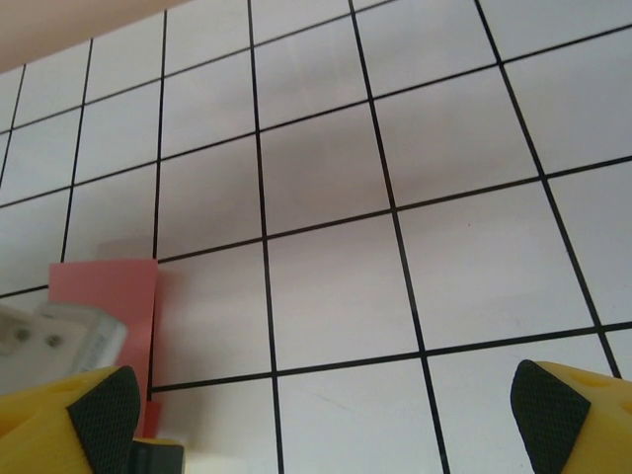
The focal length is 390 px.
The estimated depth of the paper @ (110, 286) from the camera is 312 millimeters.
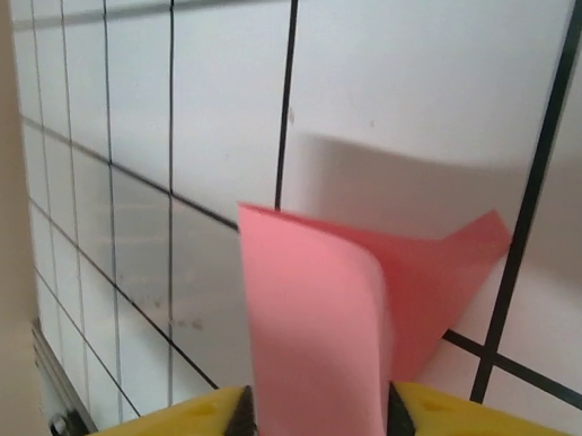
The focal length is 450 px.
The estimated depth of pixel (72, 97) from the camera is 388 millimeters.
